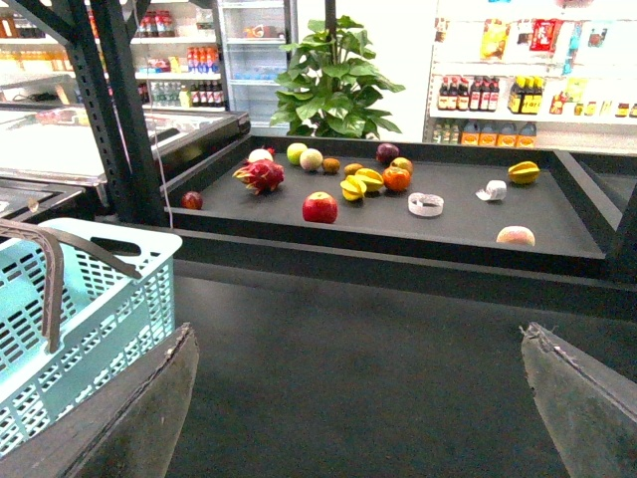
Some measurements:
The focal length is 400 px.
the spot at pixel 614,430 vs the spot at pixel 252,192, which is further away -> the spot at pixel 252,192
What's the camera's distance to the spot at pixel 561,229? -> ~103.1 cm
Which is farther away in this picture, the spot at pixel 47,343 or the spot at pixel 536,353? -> the spot at pixel 47,343
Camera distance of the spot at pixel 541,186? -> ~127.5 cm
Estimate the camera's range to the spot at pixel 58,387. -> ~40.8 cm
